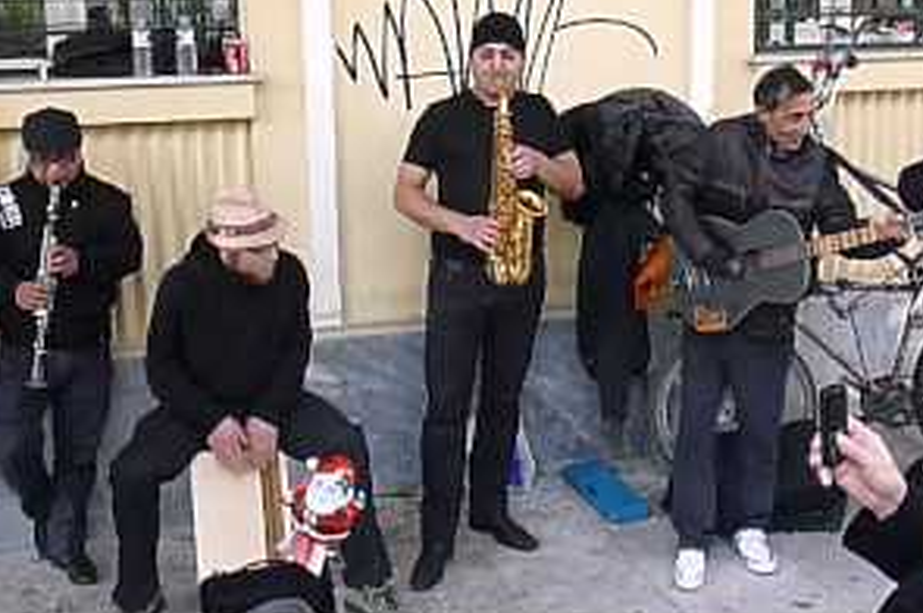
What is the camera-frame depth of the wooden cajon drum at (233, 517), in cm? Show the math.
Edge pixels: (203, 451), (202, 582)
Physical span parallel to the image plane ≈ 37.6 cm
Apparent span = √((203 - 202)² + (582 - 451)²) = 131 px
Focal length ≈ 1380 px
Depth = focal length × physical span / apparent span = 1380 × 37.6 / 131 = 396.1 cm
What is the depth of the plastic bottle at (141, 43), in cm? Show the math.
Edge pixels: (139, 15), (144, 78)
Physical span parallel to the image plane ≈ 23.0 cm
Apparent span = √((144 - 139)² + (78 - 15)²) = 63 px
Depth = focal length × physical span / apparent span = 1380 × 23.0 / 63 = 503.8 cm
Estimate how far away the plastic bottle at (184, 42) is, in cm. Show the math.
Edge pixels: (184, 16), (187, 76)
Physical span parallel to the image plane ≈ 22.1 cm
Apparent span = √((187 - 184)² + (76 - 16)²) = 60 px
Depth = focal length × physical span / apparent span = 1380 × 22.1 / 60 = 508.3 cm
